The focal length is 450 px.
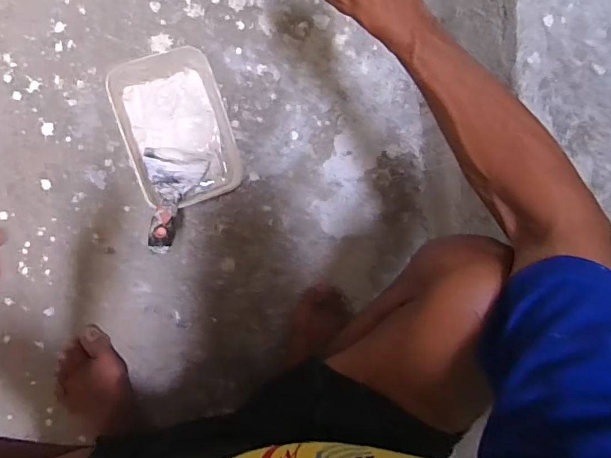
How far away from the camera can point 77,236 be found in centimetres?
62.2

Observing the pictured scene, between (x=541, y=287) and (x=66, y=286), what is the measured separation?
596mm

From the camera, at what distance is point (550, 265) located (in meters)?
0.305

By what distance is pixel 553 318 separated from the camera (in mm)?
284

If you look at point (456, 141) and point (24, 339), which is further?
point (24, 339)

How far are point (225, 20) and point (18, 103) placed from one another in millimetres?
319

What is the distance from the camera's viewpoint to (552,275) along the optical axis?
0.301 m

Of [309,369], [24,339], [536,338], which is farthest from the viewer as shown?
[24,339]

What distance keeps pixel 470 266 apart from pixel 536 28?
303mm

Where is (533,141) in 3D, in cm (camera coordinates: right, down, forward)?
(16.8, -6.5, 34.6)

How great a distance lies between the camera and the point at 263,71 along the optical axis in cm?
67.1

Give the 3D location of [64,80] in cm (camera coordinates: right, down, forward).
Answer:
(-34.3, -21.1, 60.4)

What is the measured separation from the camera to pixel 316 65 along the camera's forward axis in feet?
2.244

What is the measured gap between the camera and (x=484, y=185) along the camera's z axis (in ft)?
1.241

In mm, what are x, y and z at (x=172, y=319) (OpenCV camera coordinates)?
(-202, 136, 655)

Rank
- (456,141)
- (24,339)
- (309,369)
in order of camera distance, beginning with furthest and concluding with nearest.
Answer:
(24,339) → (309,369) → (456,141)

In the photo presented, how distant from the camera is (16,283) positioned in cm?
60.3

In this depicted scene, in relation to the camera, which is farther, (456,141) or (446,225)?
(446,225)

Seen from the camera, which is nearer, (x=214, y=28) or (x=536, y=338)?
(x=536, y=338)

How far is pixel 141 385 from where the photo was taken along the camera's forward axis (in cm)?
63.7

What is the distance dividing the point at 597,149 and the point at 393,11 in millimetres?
299

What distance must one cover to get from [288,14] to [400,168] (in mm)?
289

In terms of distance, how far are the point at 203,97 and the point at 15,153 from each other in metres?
0.277
